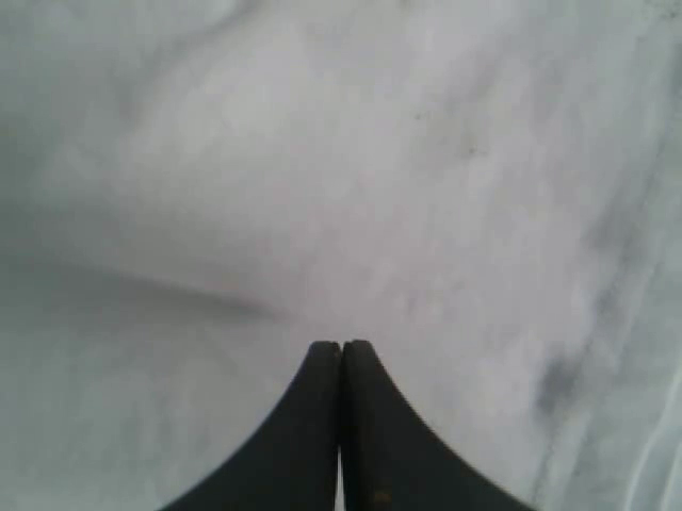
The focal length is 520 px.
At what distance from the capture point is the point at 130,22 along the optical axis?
0.582 feet

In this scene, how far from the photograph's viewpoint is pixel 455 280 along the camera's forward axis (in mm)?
148

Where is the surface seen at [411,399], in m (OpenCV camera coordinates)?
(0.021, 0.048, 0.153)

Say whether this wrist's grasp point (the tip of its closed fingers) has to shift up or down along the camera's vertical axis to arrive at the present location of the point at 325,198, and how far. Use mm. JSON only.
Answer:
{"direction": "up", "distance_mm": 43}

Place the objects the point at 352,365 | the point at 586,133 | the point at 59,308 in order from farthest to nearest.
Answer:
the point at 59,308 → the point at 586,133 → the point at 352,365

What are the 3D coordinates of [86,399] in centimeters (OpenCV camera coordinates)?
(-8.8, 5.8, 18.5)

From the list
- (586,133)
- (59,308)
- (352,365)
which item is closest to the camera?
(352,365)

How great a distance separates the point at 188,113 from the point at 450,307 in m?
0.103

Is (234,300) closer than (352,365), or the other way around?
(352,365)

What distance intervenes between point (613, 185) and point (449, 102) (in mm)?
48

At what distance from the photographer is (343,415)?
0.332 ft

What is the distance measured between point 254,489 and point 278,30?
13.6 centimetres

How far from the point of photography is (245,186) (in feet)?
0.546

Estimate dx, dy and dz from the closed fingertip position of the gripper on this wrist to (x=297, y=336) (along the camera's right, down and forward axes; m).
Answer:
(-0.012, 0.000, 0.043)

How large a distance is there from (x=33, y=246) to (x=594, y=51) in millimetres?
190

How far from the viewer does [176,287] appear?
0.174 m

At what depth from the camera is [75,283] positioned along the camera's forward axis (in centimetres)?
18.5

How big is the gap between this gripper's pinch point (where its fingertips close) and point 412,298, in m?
0.041

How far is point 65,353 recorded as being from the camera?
0.187 meters

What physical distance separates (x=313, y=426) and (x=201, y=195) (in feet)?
0.351

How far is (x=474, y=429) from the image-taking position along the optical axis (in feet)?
0.486

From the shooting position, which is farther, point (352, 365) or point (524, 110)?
point (524, 110)

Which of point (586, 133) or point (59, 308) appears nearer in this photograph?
point (586, 133)

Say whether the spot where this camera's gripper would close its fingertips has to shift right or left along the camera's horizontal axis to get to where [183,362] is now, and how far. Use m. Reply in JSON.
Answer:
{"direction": "left", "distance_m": 0.051}

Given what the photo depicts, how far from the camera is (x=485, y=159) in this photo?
14.4cm

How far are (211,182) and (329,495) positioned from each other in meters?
0.123

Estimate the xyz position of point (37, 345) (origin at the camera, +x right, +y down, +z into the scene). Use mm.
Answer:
(-108, 39, 190)
